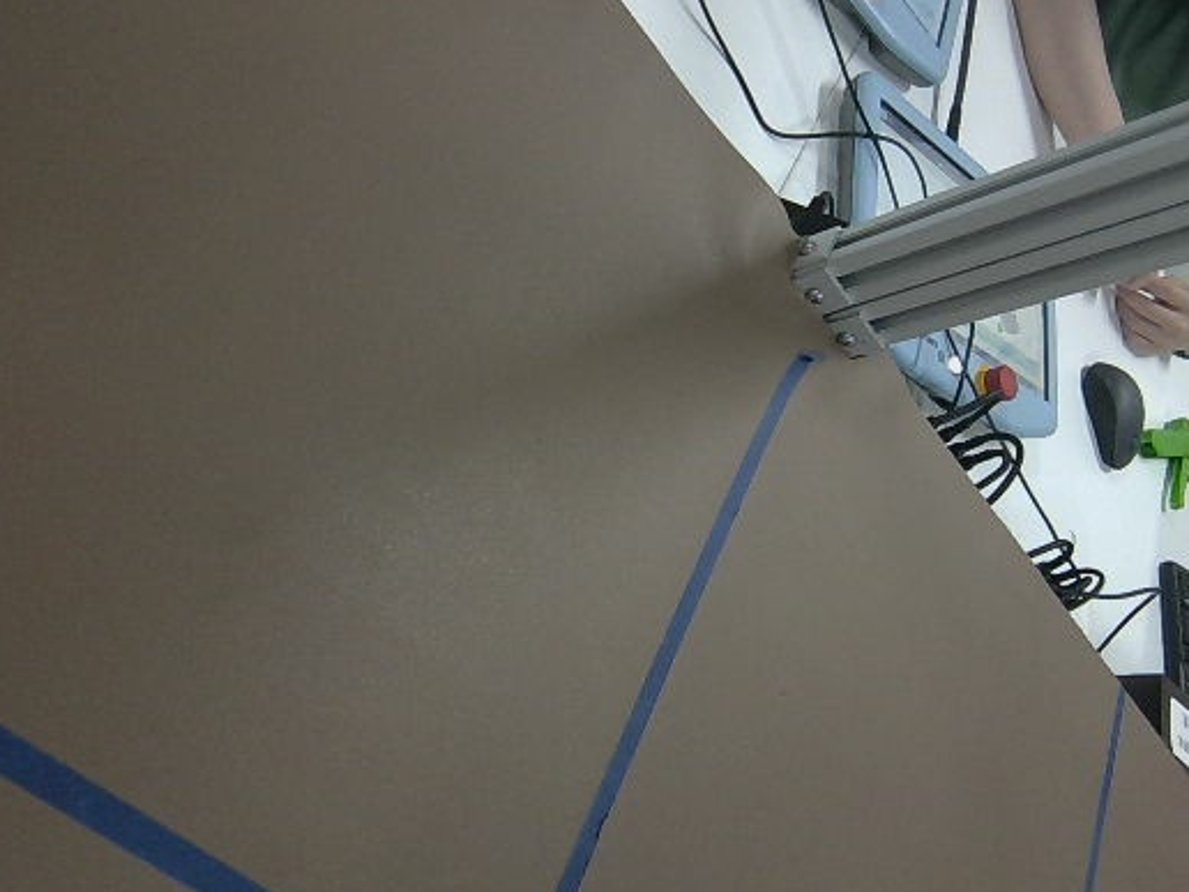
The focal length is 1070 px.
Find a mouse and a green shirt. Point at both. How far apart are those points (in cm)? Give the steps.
Mouse: pixel (1114, 397), depth ≈ 105.6 cm
Green shirt: pixel (1169, 56), depth ≈ 124.1 cm
Offset across the image ≈ 42.8 cm
Depth offset = 124.1 − 105.6 = 18.5 cm
Straight-line distance = √(offset across the image² + depth offset²) = √(42.8² + 18.5²) = 46.6 cm
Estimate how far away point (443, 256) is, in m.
0.41
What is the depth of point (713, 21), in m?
0.73
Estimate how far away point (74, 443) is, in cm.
30.4
